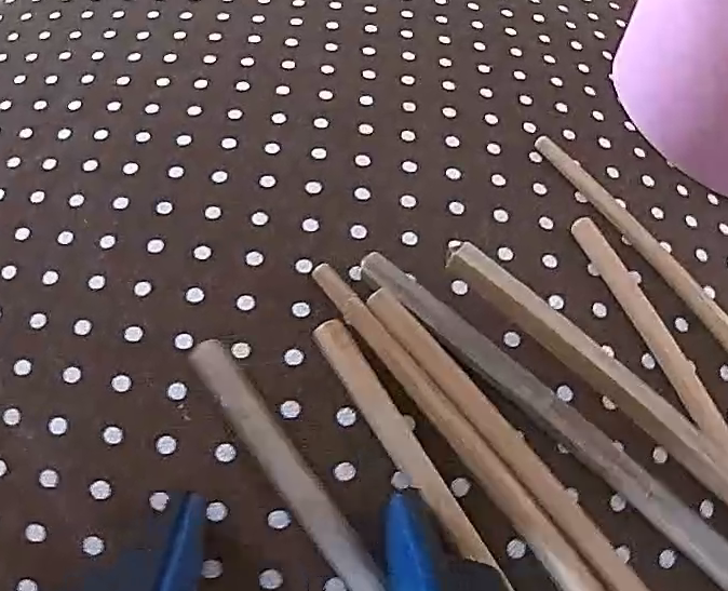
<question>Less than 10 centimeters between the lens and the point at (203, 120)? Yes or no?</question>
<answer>no</answer>
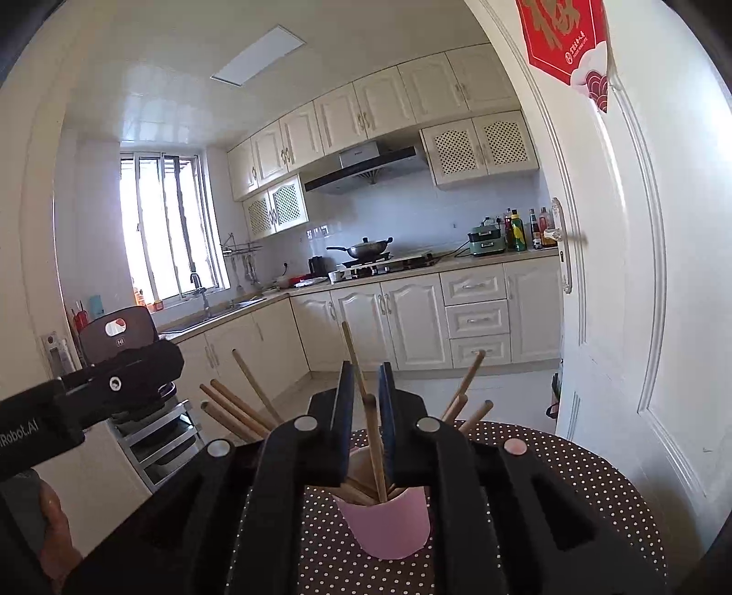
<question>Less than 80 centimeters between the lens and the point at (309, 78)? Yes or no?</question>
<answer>no</answer>
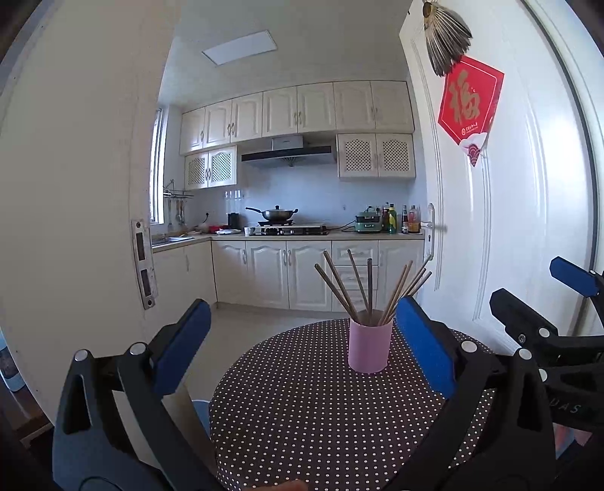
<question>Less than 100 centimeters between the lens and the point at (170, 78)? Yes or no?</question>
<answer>no</answer>
